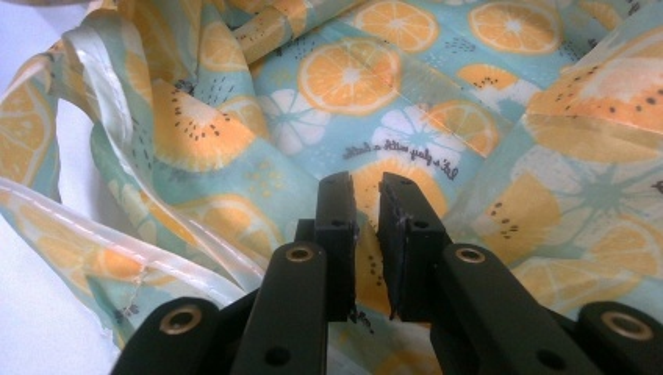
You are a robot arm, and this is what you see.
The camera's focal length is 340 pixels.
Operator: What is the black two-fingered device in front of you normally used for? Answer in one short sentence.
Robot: It is used for gripping and picking up objects.
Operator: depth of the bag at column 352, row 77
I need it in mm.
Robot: 176 millimetres
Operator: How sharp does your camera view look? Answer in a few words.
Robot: Slightly soft and grainy
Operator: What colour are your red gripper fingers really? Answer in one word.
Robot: Black
